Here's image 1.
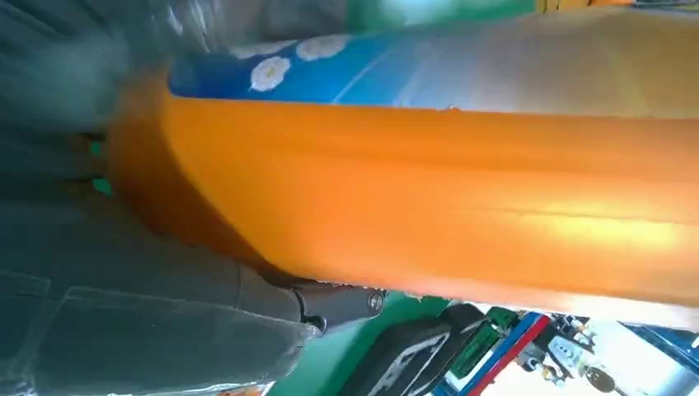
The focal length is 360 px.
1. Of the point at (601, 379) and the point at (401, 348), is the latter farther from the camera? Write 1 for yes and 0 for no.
0
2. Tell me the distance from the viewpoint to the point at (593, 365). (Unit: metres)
3.346
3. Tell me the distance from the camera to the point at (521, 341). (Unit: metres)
2.188
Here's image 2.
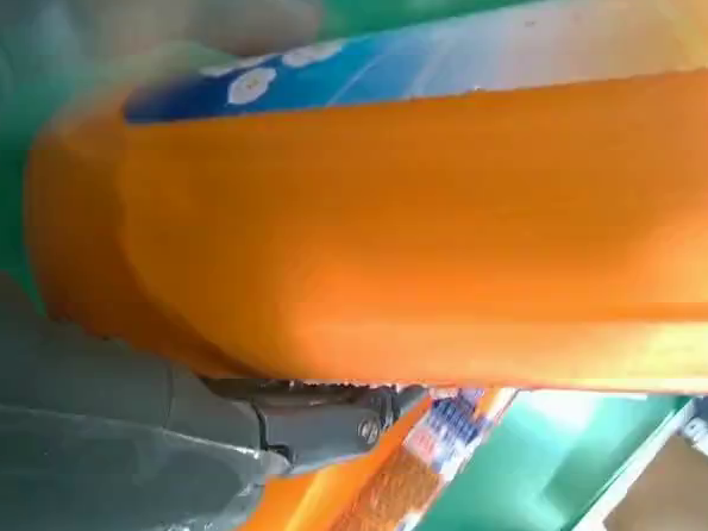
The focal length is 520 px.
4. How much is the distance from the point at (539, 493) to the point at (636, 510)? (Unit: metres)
0.383
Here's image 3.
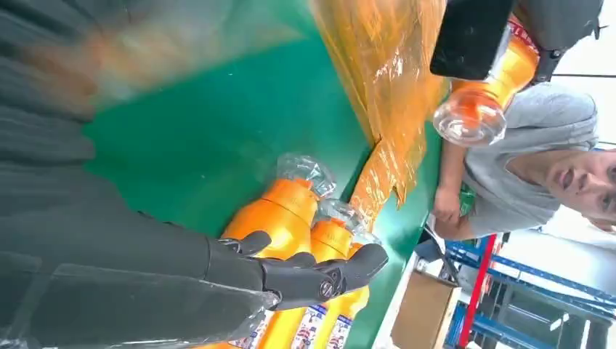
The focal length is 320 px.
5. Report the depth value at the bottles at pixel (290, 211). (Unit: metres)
0.274
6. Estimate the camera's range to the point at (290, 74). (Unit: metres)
0.309
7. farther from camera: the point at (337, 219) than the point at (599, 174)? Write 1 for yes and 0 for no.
0
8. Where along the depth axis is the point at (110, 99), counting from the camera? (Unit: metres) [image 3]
0.189
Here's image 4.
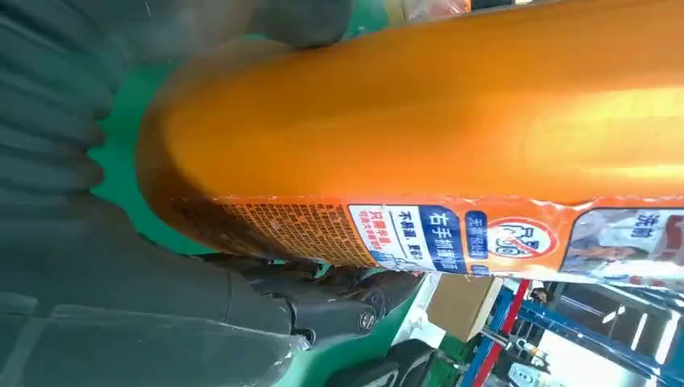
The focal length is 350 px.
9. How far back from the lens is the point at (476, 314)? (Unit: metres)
0.870
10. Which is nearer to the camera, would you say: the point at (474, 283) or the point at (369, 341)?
point at (369, 341)
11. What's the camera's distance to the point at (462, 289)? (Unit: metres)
0.893
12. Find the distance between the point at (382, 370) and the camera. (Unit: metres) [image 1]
0.576
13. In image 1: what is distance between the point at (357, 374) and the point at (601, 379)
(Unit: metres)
3.827
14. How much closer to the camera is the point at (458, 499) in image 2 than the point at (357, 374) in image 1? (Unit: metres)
0.154
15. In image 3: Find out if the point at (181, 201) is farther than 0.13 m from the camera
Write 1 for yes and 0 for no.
1
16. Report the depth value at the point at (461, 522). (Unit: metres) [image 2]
0.473
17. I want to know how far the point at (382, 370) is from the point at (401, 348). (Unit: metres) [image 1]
0.048
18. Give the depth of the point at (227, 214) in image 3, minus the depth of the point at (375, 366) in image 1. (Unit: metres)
-0.289
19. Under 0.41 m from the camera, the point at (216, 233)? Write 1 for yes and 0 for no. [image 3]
1
